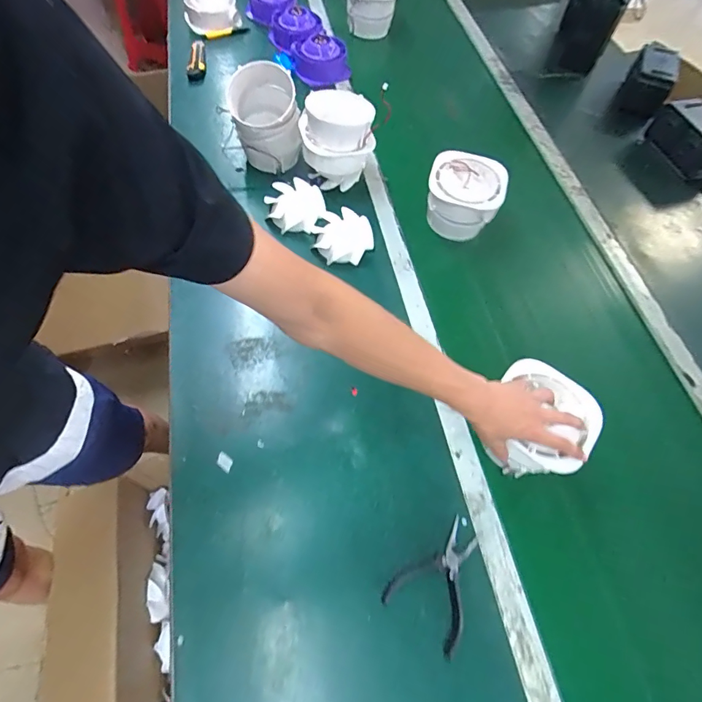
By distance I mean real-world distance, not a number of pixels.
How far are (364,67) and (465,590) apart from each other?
4.693 ft

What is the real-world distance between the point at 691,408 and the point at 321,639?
0.657m

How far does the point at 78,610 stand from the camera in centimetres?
77.9

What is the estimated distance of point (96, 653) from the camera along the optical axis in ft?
2.453

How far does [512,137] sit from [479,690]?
119.6 cm

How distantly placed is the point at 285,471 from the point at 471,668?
1.083 feet

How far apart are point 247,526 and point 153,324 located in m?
0.696

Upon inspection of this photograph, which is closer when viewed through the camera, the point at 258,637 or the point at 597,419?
the point at 258,637

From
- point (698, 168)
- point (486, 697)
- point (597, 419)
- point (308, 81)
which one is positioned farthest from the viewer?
point (308, 81)

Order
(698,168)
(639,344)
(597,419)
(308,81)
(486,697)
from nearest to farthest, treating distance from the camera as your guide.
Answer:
(486,697) < (597,419) < (639,344) < (698,168) < (308,81)

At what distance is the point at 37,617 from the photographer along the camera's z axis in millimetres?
1115

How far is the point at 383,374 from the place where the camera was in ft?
1.460

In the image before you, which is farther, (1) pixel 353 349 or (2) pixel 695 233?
(2) pixel 695 233

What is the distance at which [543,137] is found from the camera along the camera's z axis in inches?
40.34

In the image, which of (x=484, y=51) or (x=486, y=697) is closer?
(x=486, y=697)

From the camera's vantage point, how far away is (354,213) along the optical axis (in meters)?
0.827

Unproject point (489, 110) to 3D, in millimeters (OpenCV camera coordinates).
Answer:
(399, -689, 1215)

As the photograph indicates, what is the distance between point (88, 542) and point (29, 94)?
2.928 ft

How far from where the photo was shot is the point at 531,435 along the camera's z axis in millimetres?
521

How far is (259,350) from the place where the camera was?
27.20 inches

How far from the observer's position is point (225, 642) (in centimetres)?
50.5

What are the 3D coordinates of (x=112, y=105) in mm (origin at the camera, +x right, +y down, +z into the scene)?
(-116, -120, 206)

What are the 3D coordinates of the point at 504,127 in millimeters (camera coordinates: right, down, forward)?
(422, -614, 1167)
